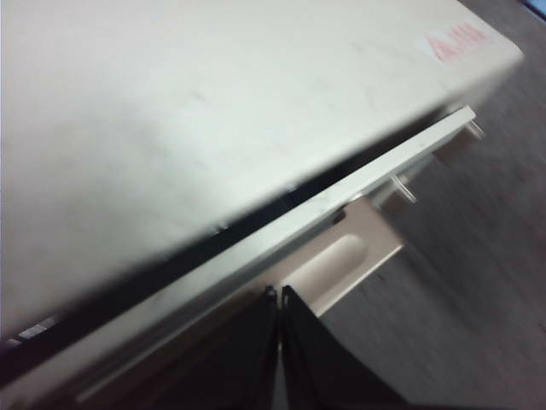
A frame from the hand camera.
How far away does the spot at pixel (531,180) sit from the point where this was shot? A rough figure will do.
It's about 47 cm away.
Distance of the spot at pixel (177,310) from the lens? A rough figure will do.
Depth: 11 cm.
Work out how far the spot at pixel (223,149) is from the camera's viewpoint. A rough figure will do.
Maybe 13 cm.
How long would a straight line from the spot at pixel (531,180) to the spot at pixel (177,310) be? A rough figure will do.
Close to 49 cm.
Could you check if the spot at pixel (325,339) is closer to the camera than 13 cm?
yes
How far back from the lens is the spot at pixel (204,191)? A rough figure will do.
12 cm from the camera.
